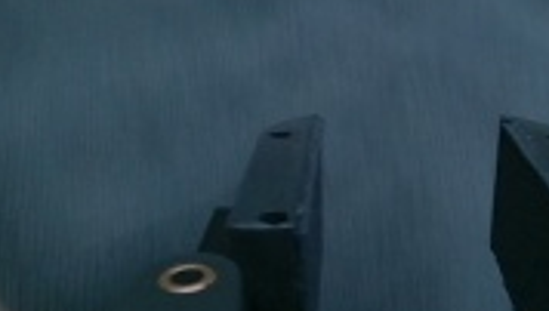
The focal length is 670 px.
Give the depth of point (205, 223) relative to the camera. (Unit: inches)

Around 5.6 in.

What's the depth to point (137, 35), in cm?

Around 17.4 cm.

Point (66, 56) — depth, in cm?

Around 16.7 cm.

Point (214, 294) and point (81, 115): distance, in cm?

Around 10.1 cm.

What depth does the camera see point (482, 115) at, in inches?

Around 7.1 in.

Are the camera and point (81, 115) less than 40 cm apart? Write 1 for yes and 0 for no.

1

